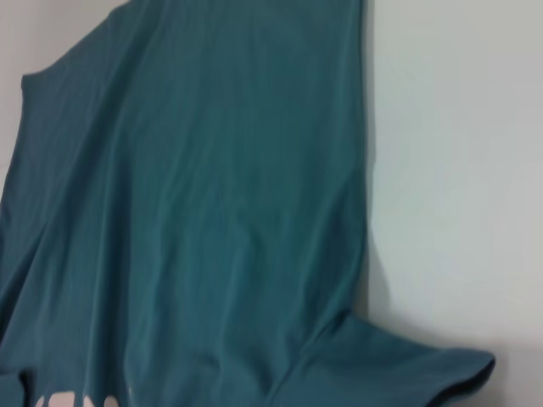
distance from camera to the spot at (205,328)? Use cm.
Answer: About 34.4 cm.
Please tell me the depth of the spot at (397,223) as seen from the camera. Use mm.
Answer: About 294 mm.
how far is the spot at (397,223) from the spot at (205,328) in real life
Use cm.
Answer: About 14.5 cm.
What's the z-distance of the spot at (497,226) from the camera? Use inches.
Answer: About 10.2 in.
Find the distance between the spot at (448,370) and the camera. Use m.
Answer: About 0.245 m.
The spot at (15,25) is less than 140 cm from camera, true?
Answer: Yes.
